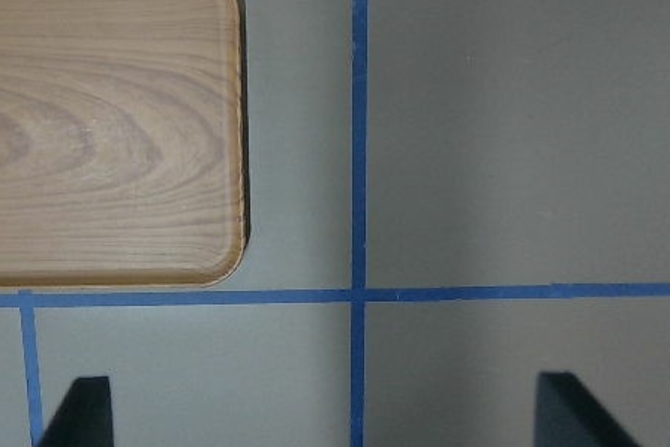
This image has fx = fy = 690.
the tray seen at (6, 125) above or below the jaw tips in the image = above
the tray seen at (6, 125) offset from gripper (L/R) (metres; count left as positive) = 0.192
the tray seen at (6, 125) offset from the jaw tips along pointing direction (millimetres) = 327
